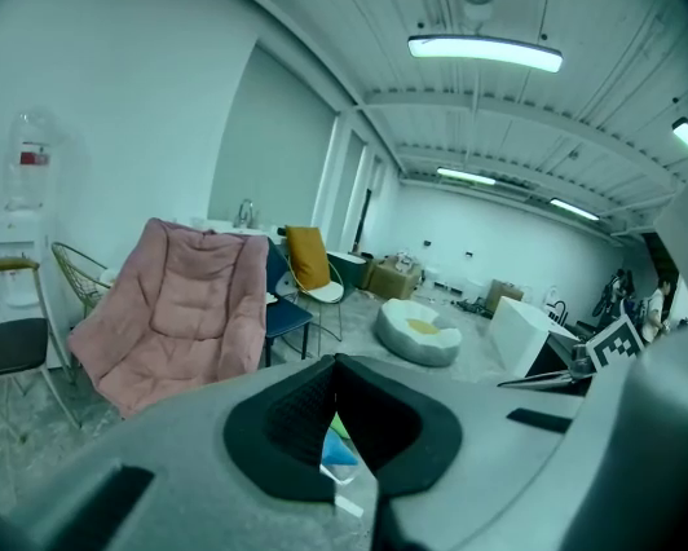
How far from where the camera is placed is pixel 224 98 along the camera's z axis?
37.67 inches

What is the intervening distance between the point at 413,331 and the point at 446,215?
3953mm

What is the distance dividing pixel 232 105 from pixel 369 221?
3.357 metres

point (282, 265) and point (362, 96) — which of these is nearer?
point (282, 265)

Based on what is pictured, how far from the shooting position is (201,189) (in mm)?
1132

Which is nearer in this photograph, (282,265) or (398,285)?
(282,265)

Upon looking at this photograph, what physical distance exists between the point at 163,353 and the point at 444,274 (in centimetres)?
531.4

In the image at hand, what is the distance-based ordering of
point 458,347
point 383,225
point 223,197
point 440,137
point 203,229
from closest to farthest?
point 203,229, point 223,197, point 458,347, point 440,137, point 383,225

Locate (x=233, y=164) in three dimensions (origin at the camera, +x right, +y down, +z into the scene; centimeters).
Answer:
(-93.7, -94.0, 136.5)

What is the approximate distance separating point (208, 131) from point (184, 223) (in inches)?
27.30

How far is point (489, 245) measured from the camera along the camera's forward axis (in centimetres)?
415.0

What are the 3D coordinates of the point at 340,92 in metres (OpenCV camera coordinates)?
(-0.002, -2.317, 1.895)

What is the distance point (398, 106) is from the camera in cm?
197.0

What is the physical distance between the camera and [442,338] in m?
1.743

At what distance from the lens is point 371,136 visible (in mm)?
2919

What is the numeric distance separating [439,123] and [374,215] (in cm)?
214.7

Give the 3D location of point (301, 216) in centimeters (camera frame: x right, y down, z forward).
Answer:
(-54.3, -76.6, 242.9)

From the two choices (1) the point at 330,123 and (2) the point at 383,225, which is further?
(2) the point at 383,225

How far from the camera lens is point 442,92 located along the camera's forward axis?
1.649 meters

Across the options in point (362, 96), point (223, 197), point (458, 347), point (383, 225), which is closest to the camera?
point (223, 197)

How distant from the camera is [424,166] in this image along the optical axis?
4.114 meters

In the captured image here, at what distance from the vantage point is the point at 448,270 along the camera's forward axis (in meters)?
4.703

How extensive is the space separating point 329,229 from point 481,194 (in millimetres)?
3697
